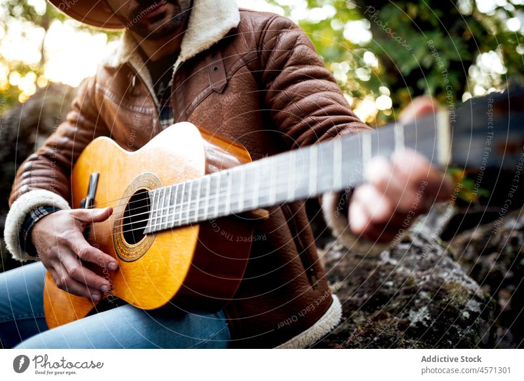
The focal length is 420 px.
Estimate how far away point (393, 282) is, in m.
0.841
